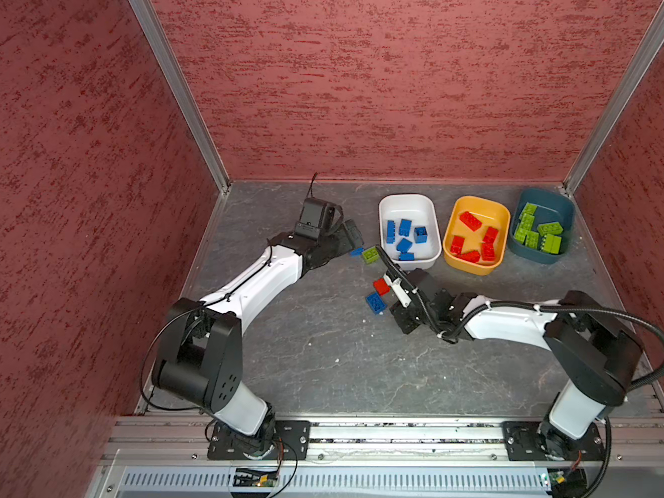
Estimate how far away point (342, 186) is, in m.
1.239
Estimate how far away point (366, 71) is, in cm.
95.4
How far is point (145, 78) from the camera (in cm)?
86.8
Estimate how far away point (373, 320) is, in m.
0.926
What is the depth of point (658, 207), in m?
0.891
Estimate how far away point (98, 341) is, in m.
0.722
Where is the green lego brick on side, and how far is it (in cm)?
(551, 244), 104.4 cm
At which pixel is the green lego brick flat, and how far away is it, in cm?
(551, 228), 109.6 cm
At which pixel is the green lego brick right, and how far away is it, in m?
(528, 216), 1.107 m
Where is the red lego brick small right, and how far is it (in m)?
(468, 218), 1.122 m
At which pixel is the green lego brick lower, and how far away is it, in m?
(526, 224), 1.082 m
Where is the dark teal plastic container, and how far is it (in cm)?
(542, 221), 109.2 cm
